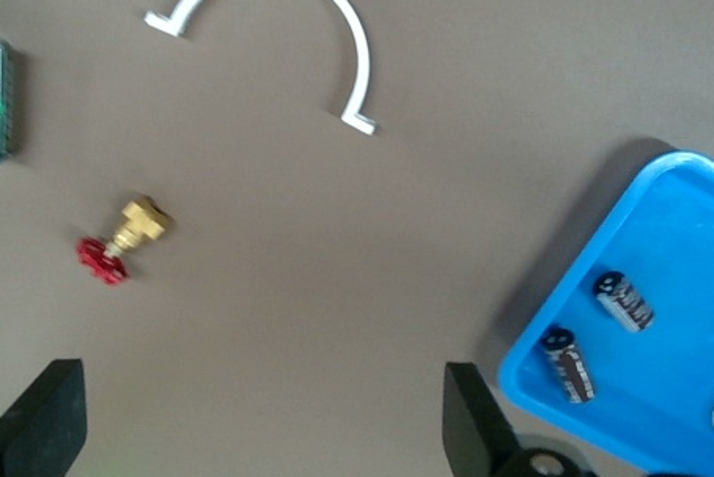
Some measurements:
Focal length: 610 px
[request] A robot computes the horizontal offset from the white curved bracket to the capacitor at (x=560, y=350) in image pixels, with x increasing rightward. Is that offset positive or negative?
1) positive
2) negative
[reply] 1
[request] Would a sideways shift to the camera's left take the gripper toward or away from the capacitor?
1) away from
2) toward
[reply] 1
[request] Seen from the camera, to align the gripper with the white curved bracket, should I move the gripper right or left?
1) right
2) left
[reply] 2
